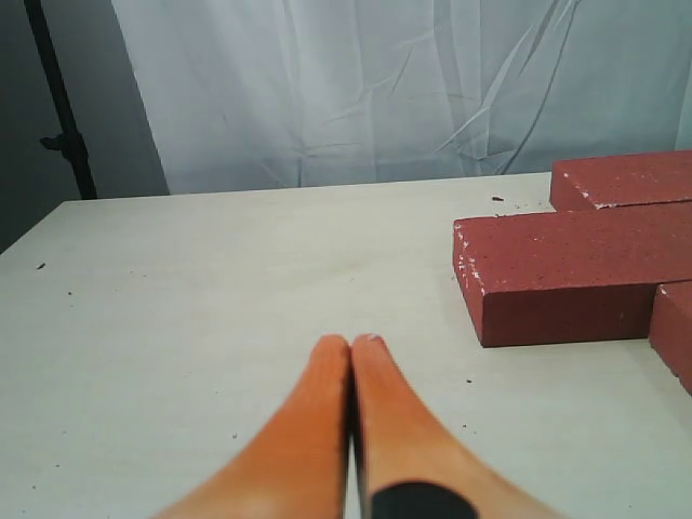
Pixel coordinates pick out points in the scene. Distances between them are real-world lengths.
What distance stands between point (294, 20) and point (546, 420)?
517mm

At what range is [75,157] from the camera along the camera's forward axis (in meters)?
0.724

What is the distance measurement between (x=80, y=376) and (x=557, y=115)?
2.027ft

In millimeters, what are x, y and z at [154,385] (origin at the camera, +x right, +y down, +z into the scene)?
(-139, 109, 391)

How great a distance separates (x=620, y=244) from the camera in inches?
16.24

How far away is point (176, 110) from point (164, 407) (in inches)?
17.36

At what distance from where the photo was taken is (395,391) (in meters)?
0.090

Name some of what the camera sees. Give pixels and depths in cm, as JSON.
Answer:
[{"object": "black stand", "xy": [61, 108], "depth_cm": 69.2}]

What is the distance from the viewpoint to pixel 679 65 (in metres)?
0.665

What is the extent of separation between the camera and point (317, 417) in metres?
0.082

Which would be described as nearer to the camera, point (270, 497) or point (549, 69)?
point (270, 497)

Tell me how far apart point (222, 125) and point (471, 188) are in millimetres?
334

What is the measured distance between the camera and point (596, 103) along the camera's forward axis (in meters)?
0.690

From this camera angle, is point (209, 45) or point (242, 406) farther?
point (209, 45)

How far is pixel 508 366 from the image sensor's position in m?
0.379

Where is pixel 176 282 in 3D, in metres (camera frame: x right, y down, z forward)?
(-0.161, 0.045, 0.514)

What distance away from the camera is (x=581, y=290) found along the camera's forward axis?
371 mm

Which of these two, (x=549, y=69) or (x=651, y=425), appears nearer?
(x=651, y=425)
